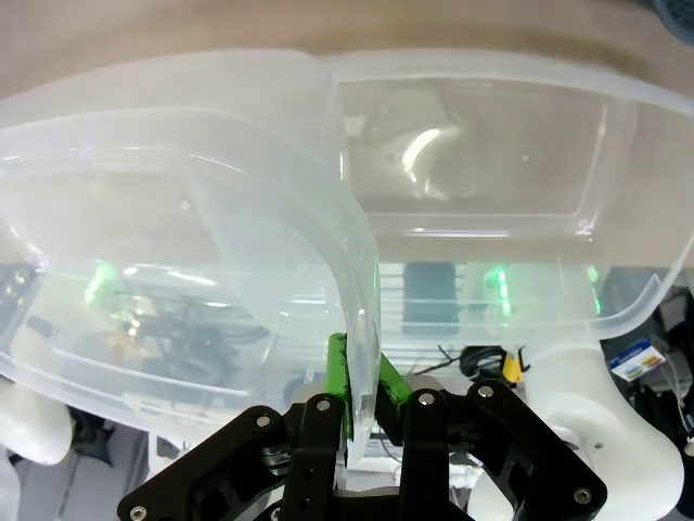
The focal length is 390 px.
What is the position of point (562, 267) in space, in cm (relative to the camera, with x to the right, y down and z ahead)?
(21.0, -0.1, 34.7)

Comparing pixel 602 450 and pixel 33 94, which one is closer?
pixel 33 94

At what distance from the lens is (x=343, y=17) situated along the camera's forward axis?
8.65 inches

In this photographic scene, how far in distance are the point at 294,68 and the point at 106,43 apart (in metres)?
0.160

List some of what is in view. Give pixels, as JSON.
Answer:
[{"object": "tub", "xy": [185, 217]}]

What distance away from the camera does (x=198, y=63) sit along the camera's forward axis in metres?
0.245

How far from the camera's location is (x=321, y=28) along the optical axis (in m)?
0.227

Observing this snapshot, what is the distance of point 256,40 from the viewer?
23.5 cm

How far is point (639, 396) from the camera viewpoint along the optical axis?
1824 mm

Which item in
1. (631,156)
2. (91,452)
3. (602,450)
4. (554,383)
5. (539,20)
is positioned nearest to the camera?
(539,20)

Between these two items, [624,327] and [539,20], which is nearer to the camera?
[539,20]

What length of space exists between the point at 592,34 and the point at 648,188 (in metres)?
0.155

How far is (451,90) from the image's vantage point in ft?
0.816

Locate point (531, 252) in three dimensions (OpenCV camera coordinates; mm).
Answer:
(175, -15, 347)

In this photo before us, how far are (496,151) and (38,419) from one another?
2.231 feet

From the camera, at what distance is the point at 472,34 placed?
0.711 feet

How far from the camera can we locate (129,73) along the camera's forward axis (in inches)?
9.84

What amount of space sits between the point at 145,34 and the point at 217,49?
0.061 meters
